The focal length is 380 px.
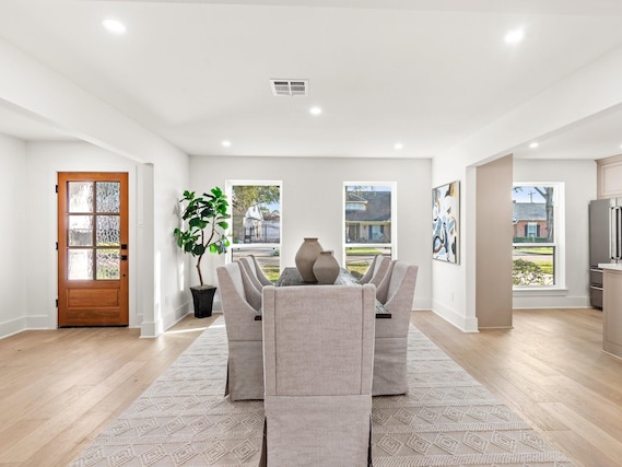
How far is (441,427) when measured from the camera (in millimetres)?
2387

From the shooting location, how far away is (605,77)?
8.17ft

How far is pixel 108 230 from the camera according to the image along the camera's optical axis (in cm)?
515

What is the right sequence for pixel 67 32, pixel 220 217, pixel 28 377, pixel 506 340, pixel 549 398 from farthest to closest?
pixel 220 217
pixel 506 340
pixel 28 377
pixel 549 398
pixel 67 32

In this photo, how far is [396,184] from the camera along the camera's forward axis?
6092 millimetres

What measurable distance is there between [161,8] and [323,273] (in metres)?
2.07

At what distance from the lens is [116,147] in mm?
3846

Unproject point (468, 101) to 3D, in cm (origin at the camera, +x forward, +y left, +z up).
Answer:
(340, -145, 121)

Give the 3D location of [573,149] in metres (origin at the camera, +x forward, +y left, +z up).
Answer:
(5.28, -3.77, 1.21)

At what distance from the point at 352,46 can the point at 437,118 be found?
1860mm

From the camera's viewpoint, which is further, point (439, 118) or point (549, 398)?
point (439, 118)

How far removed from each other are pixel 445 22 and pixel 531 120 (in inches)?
67.1

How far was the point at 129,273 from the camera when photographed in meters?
5.14

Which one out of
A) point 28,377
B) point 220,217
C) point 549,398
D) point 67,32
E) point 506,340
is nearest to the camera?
point 67,32

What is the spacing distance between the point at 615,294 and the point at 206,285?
5092mm

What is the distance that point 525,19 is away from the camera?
2086mm

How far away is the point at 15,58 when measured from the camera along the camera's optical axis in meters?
2.54

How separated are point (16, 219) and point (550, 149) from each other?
728cm

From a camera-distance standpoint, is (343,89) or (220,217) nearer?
(343,89)

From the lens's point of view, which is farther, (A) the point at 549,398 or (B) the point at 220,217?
(B) the point at 220,217

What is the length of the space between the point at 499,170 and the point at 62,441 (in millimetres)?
5195

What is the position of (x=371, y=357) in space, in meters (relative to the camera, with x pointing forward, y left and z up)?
(1.78, -0.29, -0.59)

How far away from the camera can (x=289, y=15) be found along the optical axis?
2.10m
